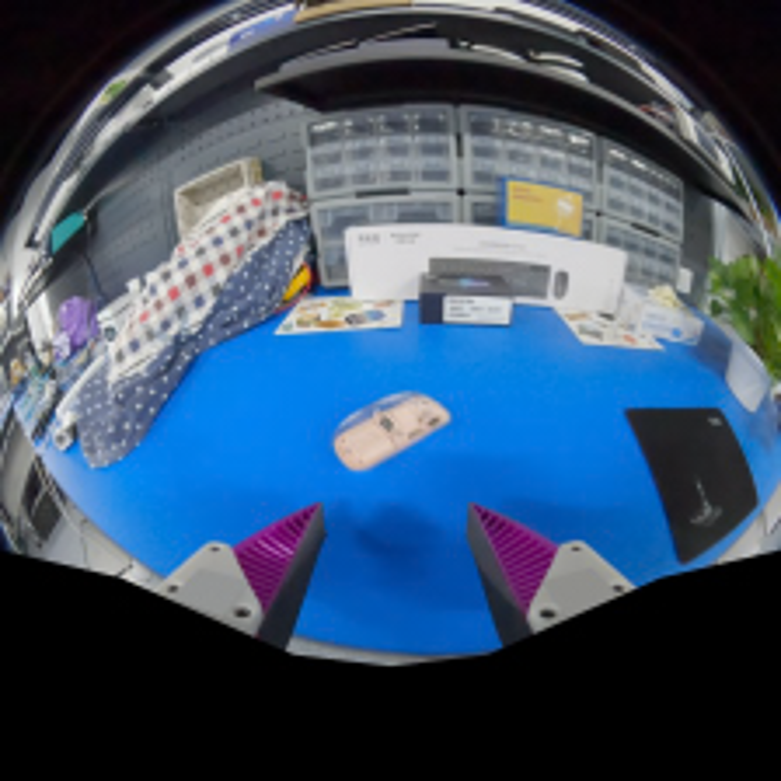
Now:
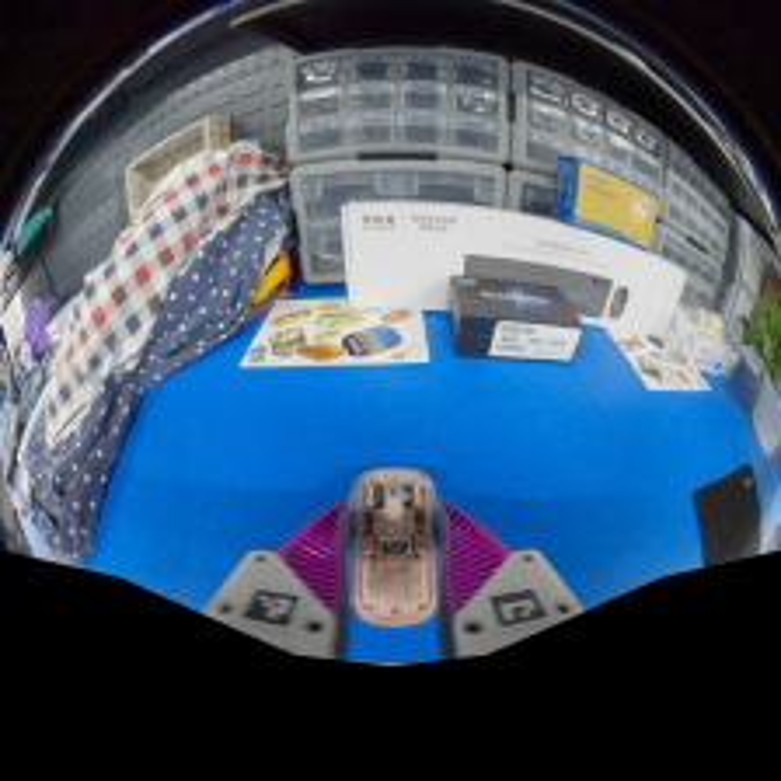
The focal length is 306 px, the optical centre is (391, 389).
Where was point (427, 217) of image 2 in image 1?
[400, 234]
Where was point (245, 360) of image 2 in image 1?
[279, 330]
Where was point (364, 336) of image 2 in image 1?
[360, 315]
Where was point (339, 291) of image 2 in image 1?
[346, 291]
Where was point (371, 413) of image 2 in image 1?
[358, 351]
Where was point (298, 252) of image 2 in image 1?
[316, 264]
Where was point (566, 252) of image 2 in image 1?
[505, 249]
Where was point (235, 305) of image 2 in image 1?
[272, 296]
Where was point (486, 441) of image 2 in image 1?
[430, 363]
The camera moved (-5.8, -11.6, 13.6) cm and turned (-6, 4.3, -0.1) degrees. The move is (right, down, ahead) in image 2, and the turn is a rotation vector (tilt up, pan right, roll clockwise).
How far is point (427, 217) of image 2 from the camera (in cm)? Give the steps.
Same point in image 1: (400, 234)
Lens distortion: too large to triangulate
Depth ≈ 30.4 cm
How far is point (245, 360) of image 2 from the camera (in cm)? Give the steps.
Same point in image 1: (279, 330)
Lens distortion: too large to triangulate
Depth ≈ 32.7 cm
